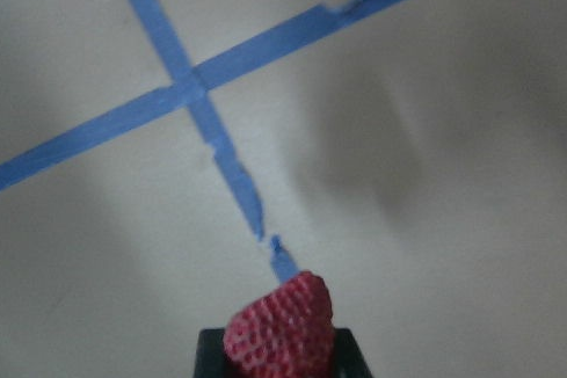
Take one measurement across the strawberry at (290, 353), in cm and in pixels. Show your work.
True size ≈ 2.5 cm
Edges: (230, 361), (331, 348)
Size in pixels = √((331 − 230)² + (361 − 348)²) = 102 px
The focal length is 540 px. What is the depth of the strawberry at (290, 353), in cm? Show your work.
Depth = focal length × true size ÷ size in pixels = 540 × 2.5 ÷ 102 = 13.2 cm
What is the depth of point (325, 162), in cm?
18.5
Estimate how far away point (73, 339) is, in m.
0.251
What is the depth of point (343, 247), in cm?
19.5
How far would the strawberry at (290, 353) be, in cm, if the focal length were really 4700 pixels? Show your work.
Depth = focal length × true size ÷ size in pixels = 4700 × 2.5 ÷ 102 = 115.2 cm
